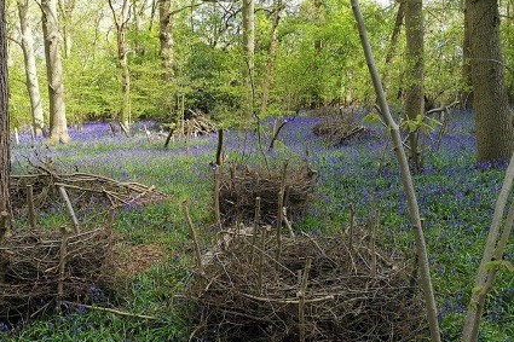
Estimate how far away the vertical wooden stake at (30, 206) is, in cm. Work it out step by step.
Opposite edges: (28, 184), (33, 228)
Actual size ≈ 35.7 cm
Size in the image = √((33 − 28)² + (228 − 184)²) = 44 px
Focal length ≈ 490 px
Depth = focal length × actual size / size in the image = 490 × 35.7 / 44 = 397.6 cm
